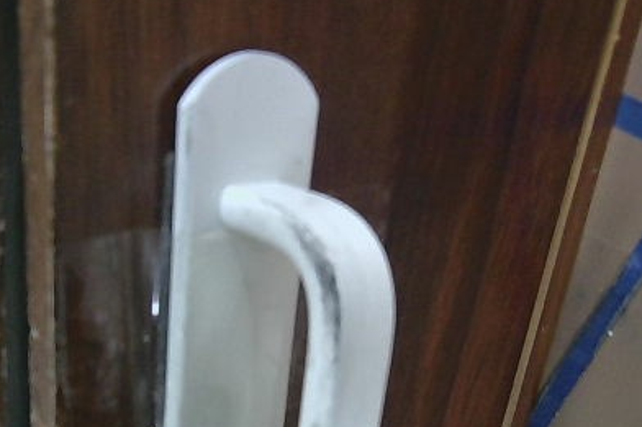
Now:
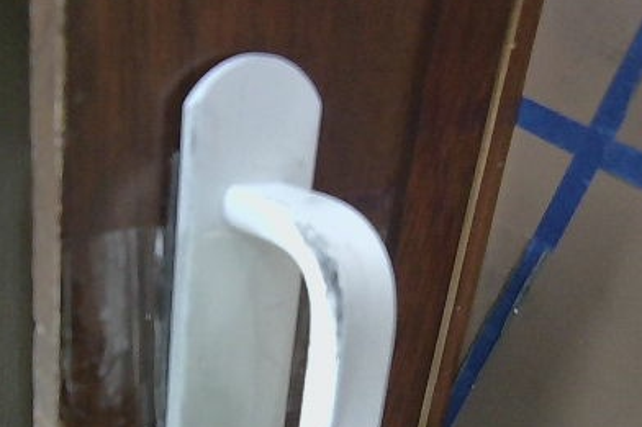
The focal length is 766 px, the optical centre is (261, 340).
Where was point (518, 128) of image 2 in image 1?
[617, 129]
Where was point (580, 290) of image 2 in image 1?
out of view
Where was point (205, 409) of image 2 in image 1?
moved
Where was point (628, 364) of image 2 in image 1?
out of view
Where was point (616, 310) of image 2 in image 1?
out of view
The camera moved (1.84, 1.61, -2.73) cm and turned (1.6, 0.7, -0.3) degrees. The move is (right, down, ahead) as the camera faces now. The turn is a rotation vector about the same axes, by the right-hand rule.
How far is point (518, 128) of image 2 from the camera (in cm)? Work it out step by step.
In image 1: (617, 129)
Lens distortion: small
Without the rotation = (617, 129) rotated by (-1.6, -0.7, 0.3) degrees = (604, 155)
Parallax in x = 604 - 518 = 86 px
Pixels from centre = 604 - 261 = 343 px
Depth = (focal length * move right - pixels from centre * move ahead) / parallax = (766 * 1.84 - 343 * (-2.73)) / 86 = (1409.44 - (-936.39)) / 86 = 2345.83 / 86 = 27.3 cm
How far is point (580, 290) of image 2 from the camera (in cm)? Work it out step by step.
In image 1: out of view, so can't triangulate
Depth by eye ~ 26.1 cm
